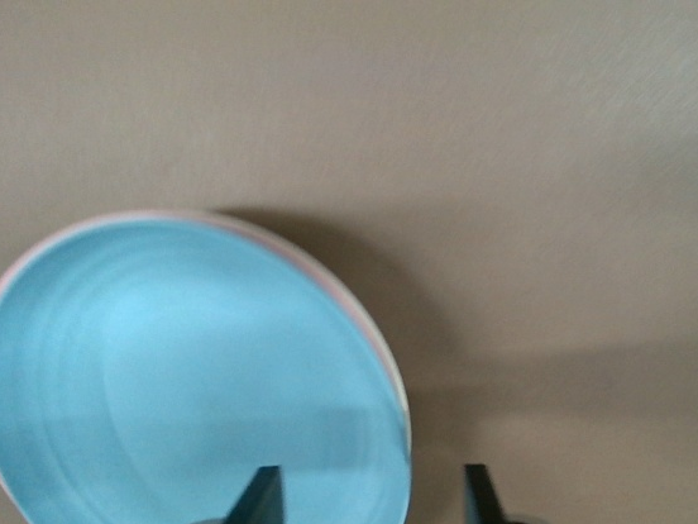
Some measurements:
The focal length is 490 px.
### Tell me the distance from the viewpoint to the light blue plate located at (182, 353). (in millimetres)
I'd say 230 mm.

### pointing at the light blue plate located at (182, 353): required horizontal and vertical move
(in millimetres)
That's 94 mm to the left and 29 mm up.

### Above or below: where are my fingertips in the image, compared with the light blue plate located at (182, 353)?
In the image, the fingertips are below the light blue plate located at (182, 353).

